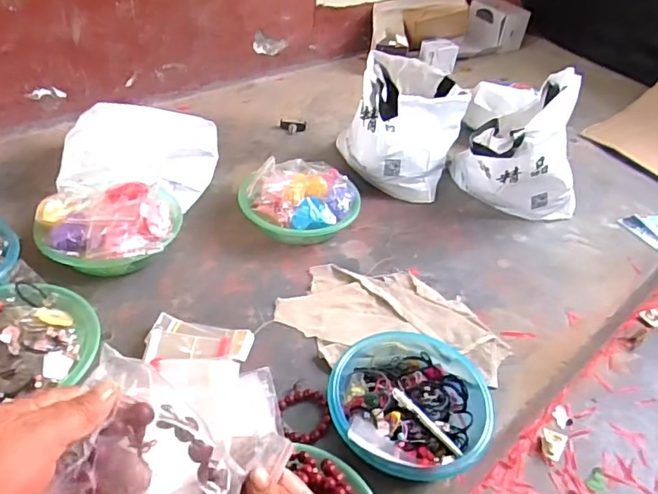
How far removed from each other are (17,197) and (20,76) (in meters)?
0.30

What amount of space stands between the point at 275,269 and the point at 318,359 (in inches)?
8.58

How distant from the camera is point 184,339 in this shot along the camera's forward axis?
0.81 m

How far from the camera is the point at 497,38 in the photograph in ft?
6.83

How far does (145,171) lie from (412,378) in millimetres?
700

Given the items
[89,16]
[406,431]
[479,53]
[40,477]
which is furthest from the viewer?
[479,53]

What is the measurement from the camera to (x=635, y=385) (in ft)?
3.72

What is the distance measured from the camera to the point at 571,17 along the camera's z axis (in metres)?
2.12

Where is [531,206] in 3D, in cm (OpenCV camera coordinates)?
(46.3, -9.2, 118.7)

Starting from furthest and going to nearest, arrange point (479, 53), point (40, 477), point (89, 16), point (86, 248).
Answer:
point (479, 53) → point (89, 16) → point (86, 248) → point (40, 477)

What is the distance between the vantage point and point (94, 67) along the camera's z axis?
1291 mm

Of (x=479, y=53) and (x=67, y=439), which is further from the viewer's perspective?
(x=479, y=53)

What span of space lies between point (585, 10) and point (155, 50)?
169.0cm

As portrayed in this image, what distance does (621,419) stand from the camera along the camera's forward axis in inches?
41.45

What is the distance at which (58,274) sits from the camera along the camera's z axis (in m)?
0.91

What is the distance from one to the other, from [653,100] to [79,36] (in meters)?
1.66

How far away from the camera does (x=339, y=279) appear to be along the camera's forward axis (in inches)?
38.33

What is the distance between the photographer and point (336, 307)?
3.040 ft

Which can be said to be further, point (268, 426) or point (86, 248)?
point (86, 248)

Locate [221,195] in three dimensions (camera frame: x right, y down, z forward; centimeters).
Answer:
(-23.7, -11.4, 115.9)

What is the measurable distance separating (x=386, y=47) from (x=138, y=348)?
1331mm

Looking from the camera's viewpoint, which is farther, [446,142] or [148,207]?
[446,142]

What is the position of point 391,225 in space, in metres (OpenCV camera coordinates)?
(0.137, -0.047, 1.149)
